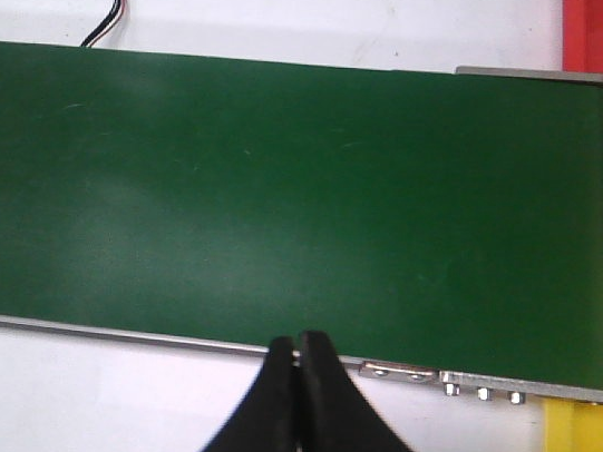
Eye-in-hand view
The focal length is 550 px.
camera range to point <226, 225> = 26.7 centimeters.
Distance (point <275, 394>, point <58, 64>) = 27.4 centimeters.
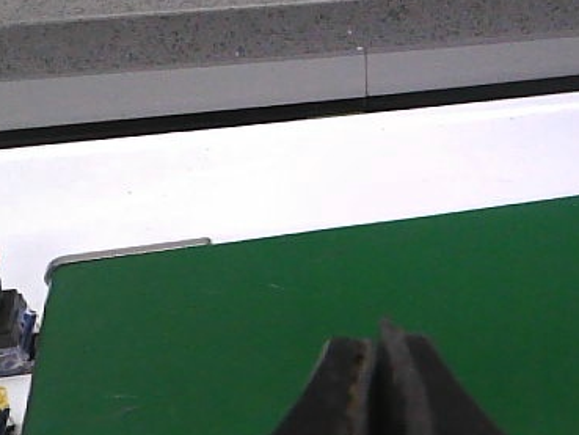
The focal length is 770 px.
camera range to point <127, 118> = 57.3 centimeters.
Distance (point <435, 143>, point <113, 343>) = 28.1 centimeters.
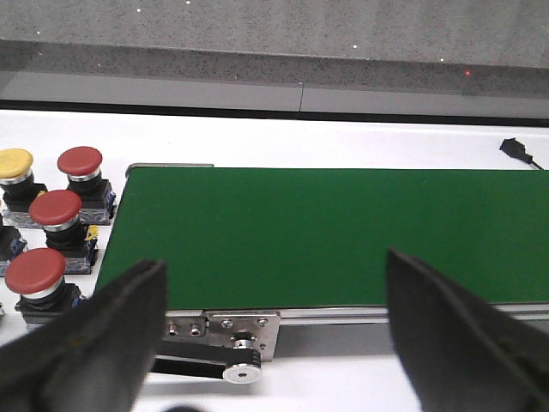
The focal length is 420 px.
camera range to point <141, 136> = 53.3 centimeters.
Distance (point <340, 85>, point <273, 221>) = 27.2 centimeters.
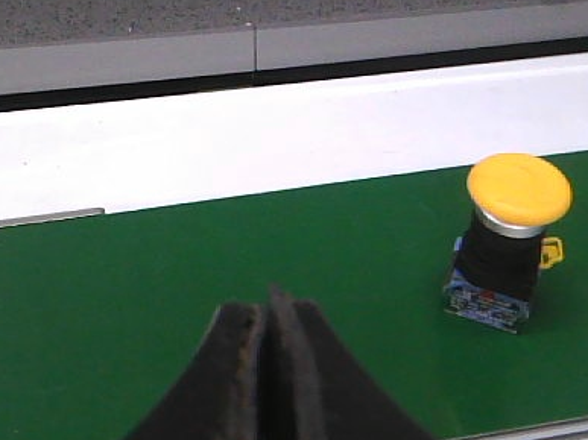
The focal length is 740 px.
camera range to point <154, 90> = 56.3 centimeters.
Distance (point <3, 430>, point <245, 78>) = 34.4 centimeters.
